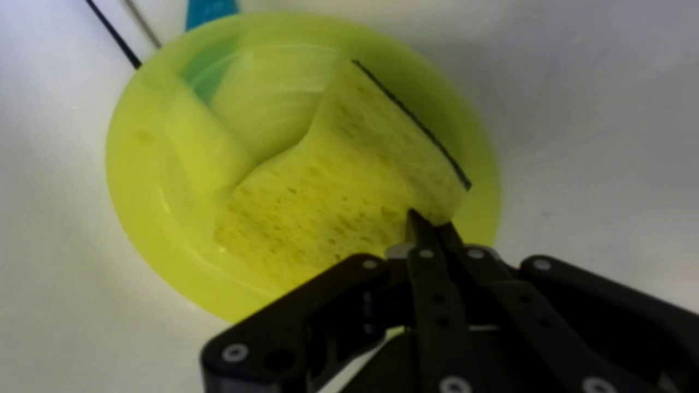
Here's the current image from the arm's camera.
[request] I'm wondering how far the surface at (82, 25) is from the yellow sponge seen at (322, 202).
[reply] 14 cm
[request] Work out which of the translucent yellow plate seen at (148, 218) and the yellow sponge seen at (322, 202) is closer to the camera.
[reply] the yellow sponge
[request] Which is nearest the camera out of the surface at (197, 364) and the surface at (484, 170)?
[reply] the surface at (197, 364)
